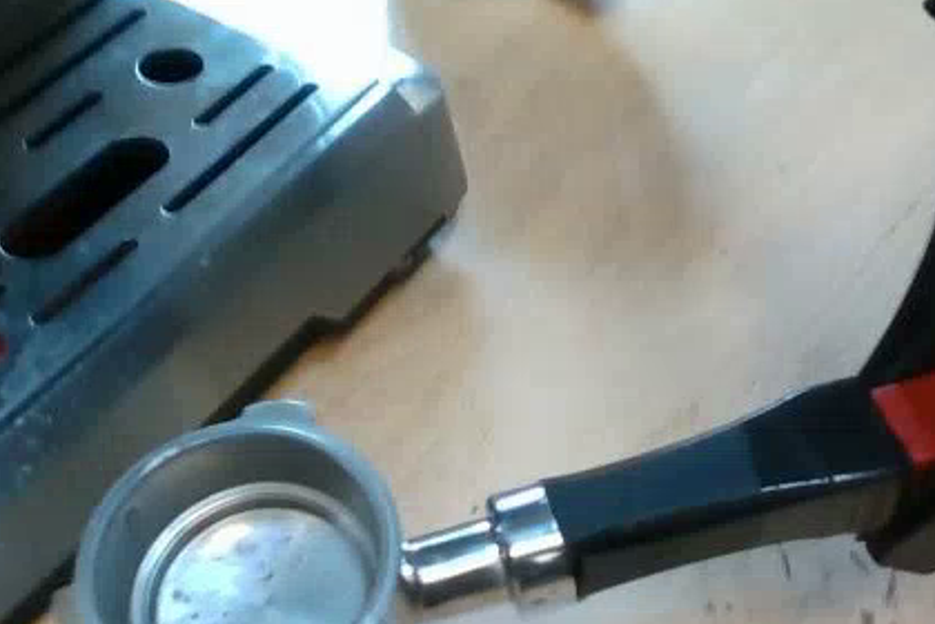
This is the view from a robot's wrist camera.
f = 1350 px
### What is the distance between the camera and the handle at (811, 469)?
1: 0.026 meters 2: 0.056 meters 3: 0.122 meters 4: 0.267 meters
4

### Tell me how long the handle at (811, 469) is, end to end.
1: 0.070 meters 2: 0.020 meters 3: 0.037 meters 4: 0.011 meters
1

### Quick check: width of the handle at (811, 469)?
1: 0.024 meters 2: 0.035 meters
1

